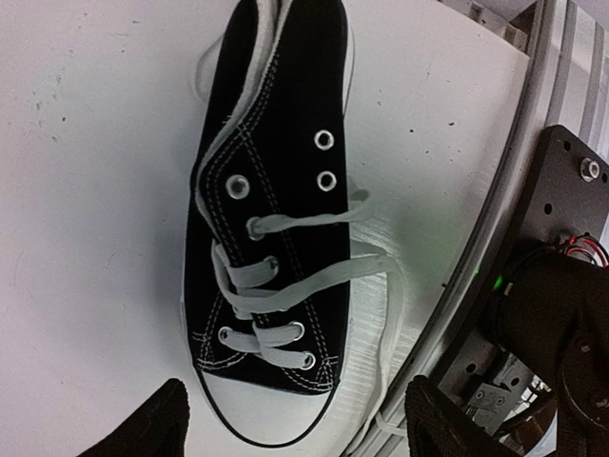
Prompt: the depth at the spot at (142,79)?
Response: Its depth is about 0.168 m.

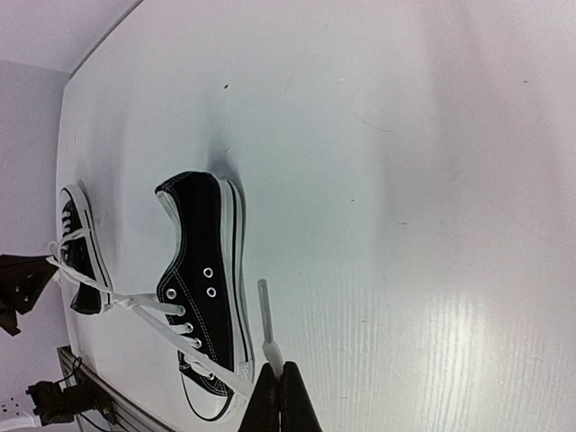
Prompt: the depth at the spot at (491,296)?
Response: Its depth is about 0.166 m.

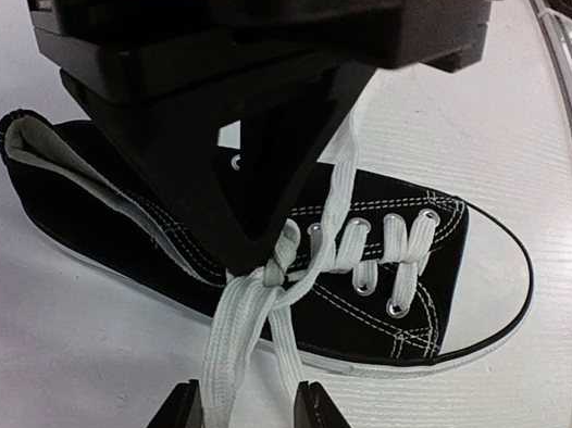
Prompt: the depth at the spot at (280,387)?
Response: Its depth is about 0.161 m.

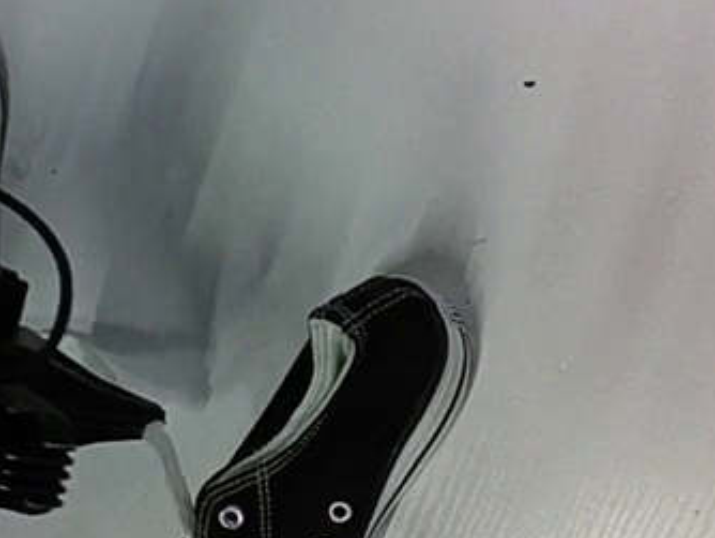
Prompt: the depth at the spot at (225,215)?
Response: Its depth is about 0.361 m.

